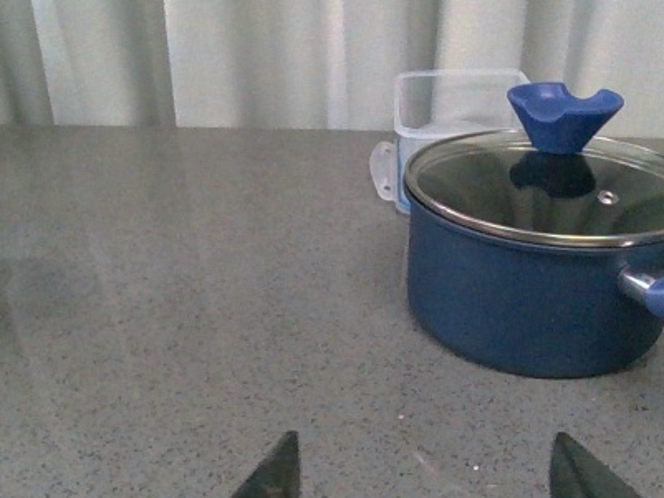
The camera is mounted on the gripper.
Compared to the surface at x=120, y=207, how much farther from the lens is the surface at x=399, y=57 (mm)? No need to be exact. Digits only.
141
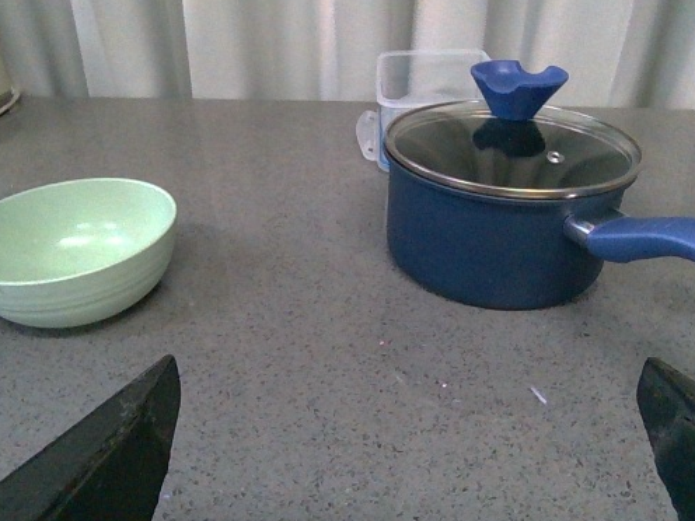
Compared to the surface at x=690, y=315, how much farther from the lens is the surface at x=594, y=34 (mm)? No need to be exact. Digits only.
324
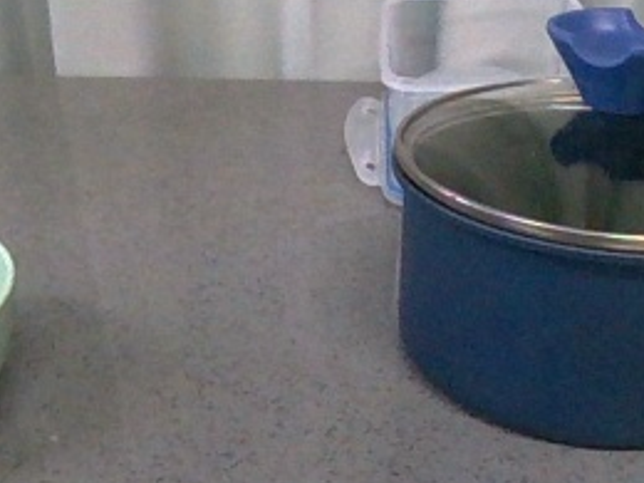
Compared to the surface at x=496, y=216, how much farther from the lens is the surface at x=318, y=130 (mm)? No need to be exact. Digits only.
352
